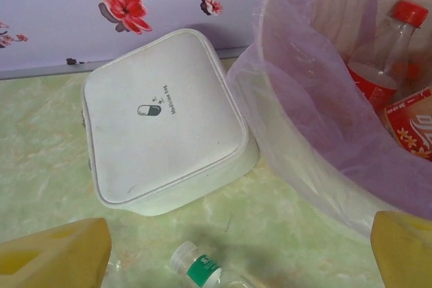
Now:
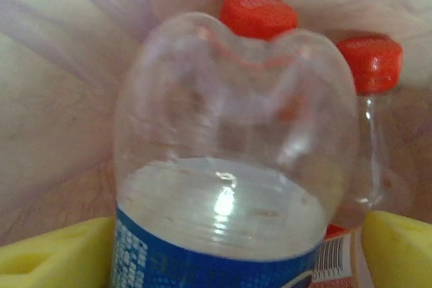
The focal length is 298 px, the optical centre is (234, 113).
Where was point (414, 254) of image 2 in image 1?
on the gripper
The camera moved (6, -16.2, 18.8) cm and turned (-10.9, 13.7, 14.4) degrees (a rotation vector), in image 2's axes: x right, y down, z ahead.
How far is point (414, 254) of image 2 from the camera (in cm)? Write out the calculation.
Match in image 1: it moves with the camera, so can't triangulate
Estimated depth: about 6.7 cm
